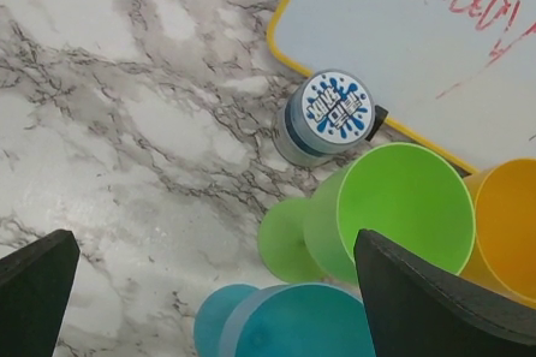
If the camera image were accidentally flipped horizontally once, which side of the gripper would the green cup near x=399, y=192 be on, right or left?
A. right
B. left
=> B. left
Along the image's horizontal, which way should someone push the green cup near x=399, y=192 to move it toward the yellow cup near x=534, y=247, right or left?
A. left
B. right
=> B. right
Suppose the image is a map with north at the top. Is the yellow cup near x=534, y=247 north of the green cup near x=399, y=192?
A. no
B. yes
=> A. no
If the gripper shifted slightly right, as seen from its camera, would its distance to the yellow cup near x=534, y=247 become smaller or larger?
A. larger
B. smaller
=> B. smaller
